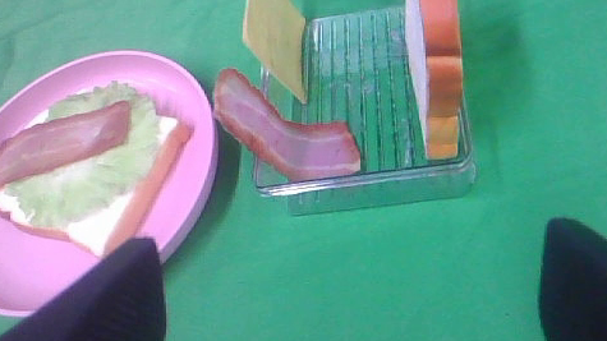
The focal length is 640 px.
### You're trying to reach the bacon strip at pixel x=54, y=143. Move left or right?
left

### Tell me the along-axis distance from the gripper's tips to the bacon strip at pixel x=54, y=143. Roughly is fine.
34 cm

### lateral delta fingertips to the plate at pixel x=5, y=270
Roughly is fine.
23 cm to the left

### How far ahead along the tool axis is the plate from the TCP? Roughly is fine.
28 cm

